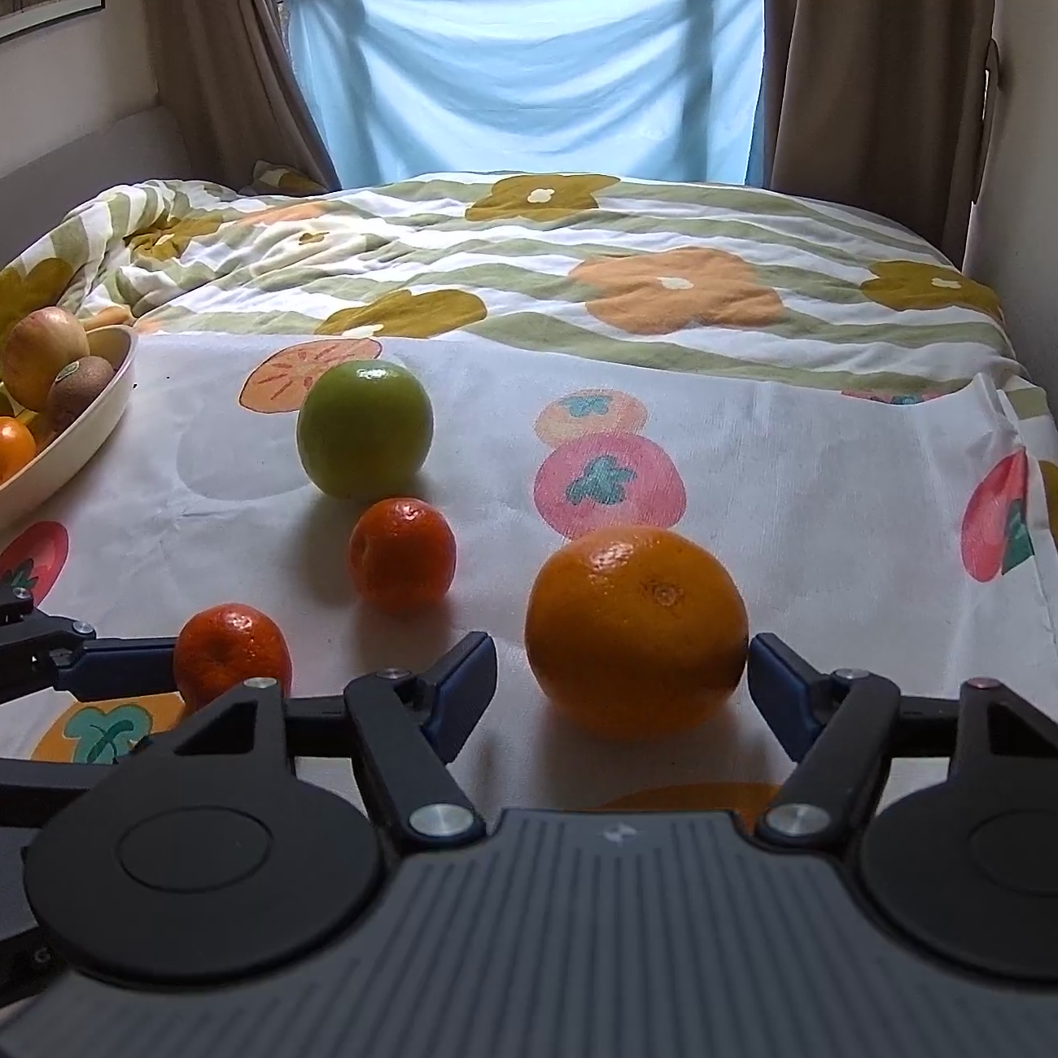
- Planning a pinch grasp: is the orange seen at x=638, y=622 narrower than the 0.063 metres finger gap? (Y/N)
- Y
- How far away from the viewer does the cloth seen at x=832, y=504 sit? Give it in meters.
- Roughly 0.222 metres.
- Give an estimate of the distance between the orange seen at x=638, y=622 and the green fruit seen at x=366, y=413. Give it in meters.
- 0.133 metres or so.
- Depth reading at the green fruit seen at x=366, y=413? Give it in meters.
- Roughly 0.200 metres from the viewpoint.
